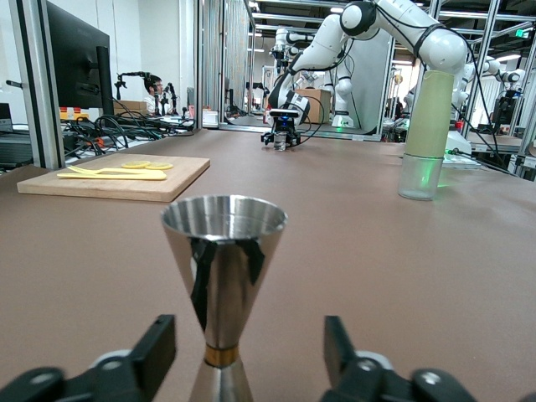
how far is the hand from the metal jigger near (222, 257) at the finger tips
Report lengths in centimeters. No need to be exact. 7 cm
